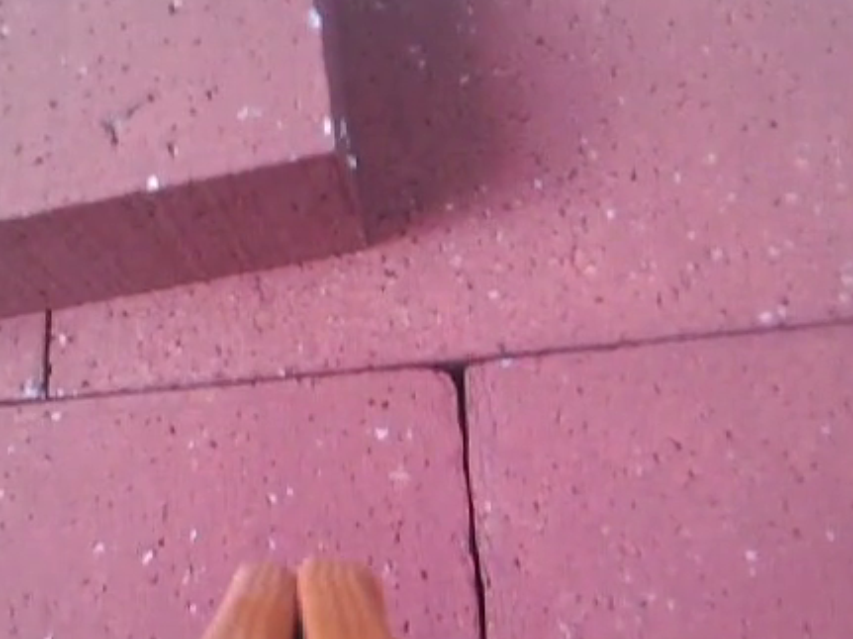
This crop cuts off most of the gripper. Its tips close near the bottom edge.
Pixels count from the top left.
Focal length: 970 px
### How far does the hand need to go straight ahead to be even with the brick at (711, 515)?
The approach-axis offset between the TCP and the brick at (711, 515) is 91 millimeters.

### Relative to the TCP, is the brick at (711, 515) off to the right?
Yep

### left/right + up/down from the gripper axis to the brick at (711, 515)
To line the gripper up with the brick at (711, 515) in its own frame, it should move 92 millimeters right and 34 millimeters down.

